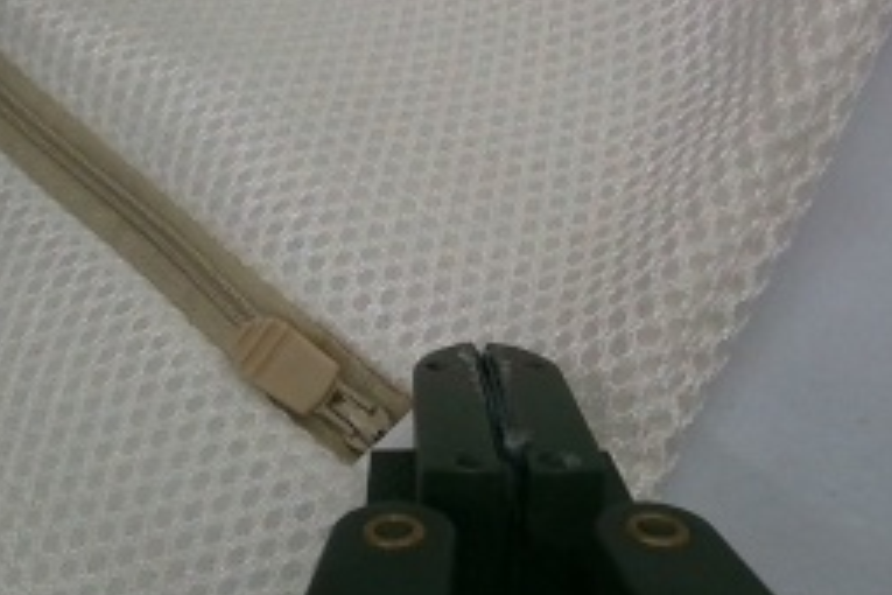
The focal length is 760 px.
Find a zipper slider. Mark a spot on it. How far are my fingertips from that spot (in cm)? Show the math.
Where the fingertips would meet: pixel (496, 432), depth: about 11.2 cm
Zipper slider: pixel (285, 365), depth: about 9.8 cm
Forward = object depth - fingertip depth = 9.8 - 11.2 = -1.4 cm
Right of the fingertips: about -2.8 cm
Down from the fingertips: about -0.9 cm
Total distance = sqrt(forward^2 + right^2 + down^2) = sqrt((-1.4)^2 + (-2.8)^2 + (-0.9)^2) = 3.3 cm
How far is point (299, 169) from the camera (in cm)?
11.5
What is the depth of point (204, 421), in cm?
9.8
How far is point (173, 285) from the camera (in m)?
0.107
